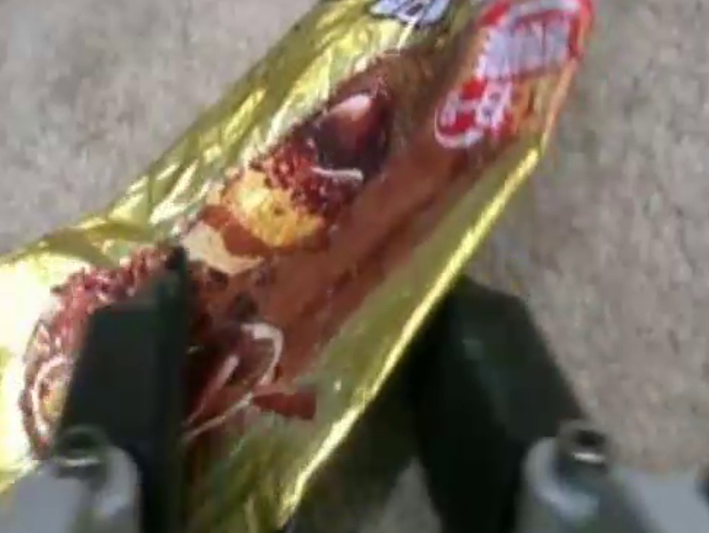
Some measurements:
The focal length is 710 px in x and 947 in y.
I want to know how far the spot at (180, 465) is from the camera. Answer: Somewhere near 9.7 cm.
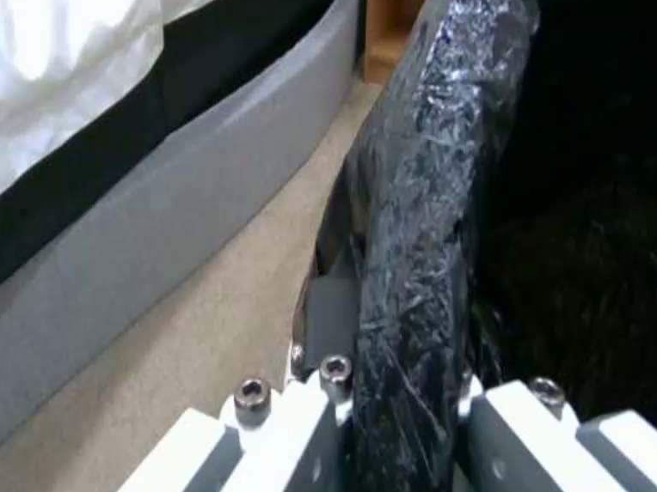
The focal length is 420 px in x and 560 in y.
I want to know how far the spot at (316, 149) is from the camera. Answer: Somewhere near 98.9 cm.
